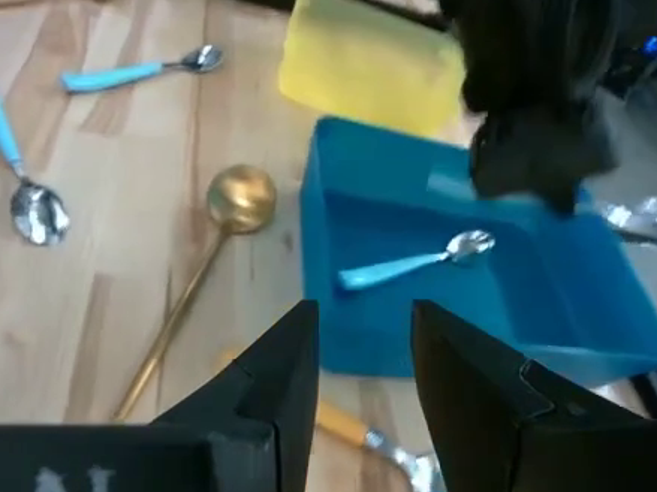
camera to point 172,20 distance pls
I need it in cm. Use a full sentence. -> Along the camera's viewing axis, point 172,20 is 50.5cm out.
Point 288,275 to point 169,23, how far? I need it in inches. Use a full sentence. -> Point 288,275 and point 169,23 sit about 12.8in from each other.
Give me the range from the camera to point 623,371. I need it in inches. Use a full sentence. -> The distance from the camera to point 623,371 is 12.9in.
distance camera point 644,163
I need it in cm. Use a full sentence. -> Point 644,163 sits 266.5cm from the camera.
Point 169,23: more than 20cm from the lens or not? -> Yes
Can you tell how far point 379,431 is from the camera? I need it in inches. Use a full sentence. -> The range from the camera to point 379,431 is 11.6in.
